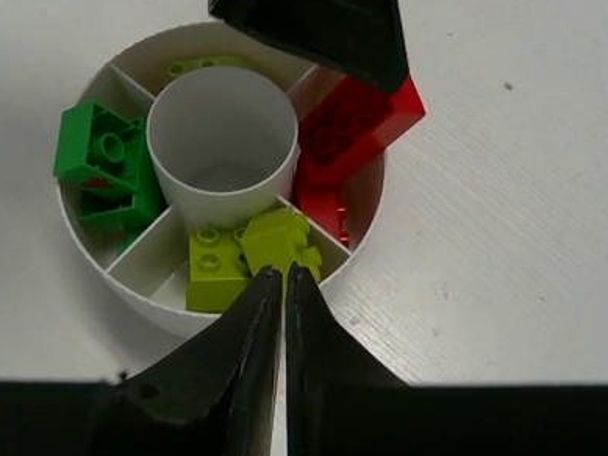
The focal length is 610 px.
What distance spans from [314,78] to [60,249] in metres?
0.176

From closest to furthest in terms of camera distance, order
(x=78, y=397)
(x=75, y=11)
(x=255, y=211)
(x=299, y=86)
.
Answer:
1. (x=78, y=397)
2. (x=255, y=211)
3. (x=299, y=86)
4. (x=75, y=11)

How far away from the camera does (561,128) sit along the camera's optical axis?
40.5 cm

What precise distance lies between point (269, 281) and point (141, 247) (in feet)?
0.456

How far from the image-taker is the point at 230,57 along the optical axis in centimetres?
31.5

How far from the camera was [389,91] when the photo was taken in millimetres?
247

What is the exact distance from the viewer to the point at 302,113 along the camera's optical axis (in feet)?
0.989

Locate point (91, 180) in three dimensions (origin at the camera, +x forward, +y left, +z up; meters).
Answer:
(0.260, 0.090, 0.020)

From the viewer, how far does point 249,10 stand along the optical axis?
20.2cm

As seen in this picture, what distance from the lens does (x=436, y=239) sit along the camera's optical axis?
370mm

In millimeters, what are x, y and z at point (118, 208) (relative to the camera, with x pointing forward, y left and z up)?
(274, 83, 9)

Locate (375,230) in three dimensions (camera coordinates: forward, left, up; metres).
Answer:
(0.369, -0.043, -0.001)

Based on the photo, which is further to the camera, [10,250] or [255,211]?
[10,250]

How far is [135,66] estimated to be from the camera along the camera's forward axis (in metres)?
0.298

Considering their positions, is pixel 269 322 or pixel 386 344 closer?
pixel 269 322

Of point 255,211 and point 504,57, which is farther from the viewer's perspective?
point 504,57

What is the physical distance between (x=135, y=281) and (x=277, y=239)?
0.072 m

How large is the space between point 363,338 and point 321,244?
0.336ft

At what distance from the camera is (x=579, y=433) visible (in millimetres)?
33

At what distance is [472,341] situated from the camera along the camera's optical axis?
1.147 ft

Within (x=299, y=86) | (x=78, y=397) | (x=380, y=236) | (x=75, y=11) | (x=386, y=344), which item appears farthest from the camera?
(x=75, y=11)

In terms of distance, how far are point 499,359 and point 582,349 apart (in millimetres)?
51
